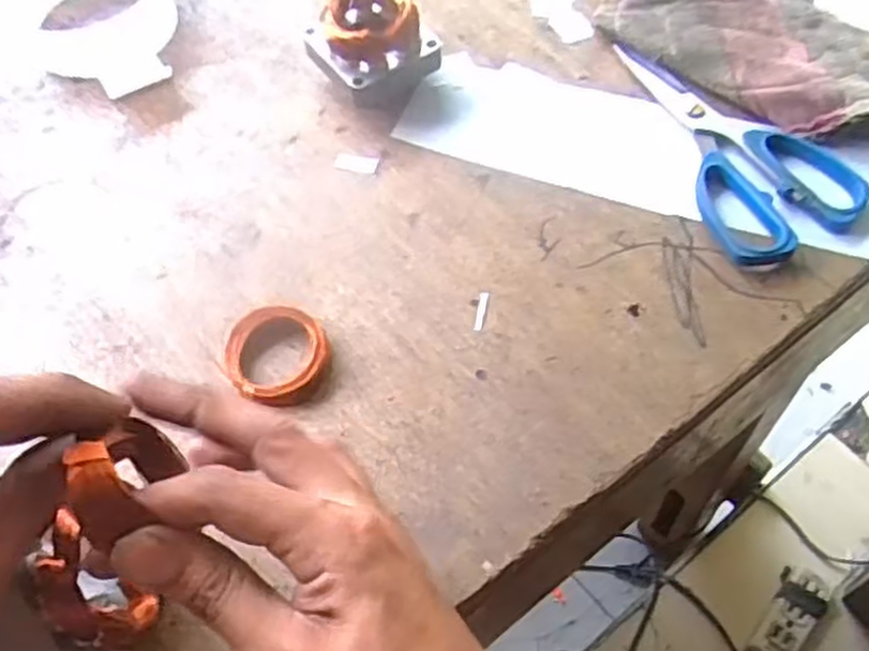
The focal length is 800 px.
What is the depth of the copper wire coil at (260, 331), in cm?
39.7
